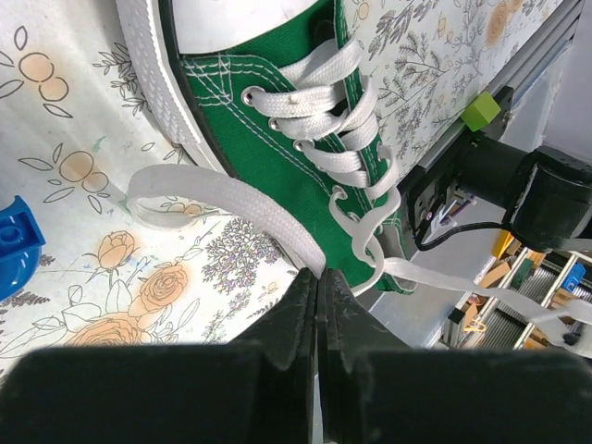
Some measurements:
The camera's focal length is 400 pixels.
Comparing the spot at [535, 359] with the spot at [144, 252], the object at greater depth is the spot at [144, 252].
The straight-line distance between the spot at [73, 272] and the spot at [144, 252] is 32mm.
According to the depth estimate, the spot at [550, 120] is 658mm from the camera.
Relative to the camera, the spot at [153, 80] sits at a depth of 145mm.
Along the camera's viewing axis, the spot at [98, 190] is 168mm out.
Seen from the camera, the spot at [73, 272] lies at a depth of 177mm.
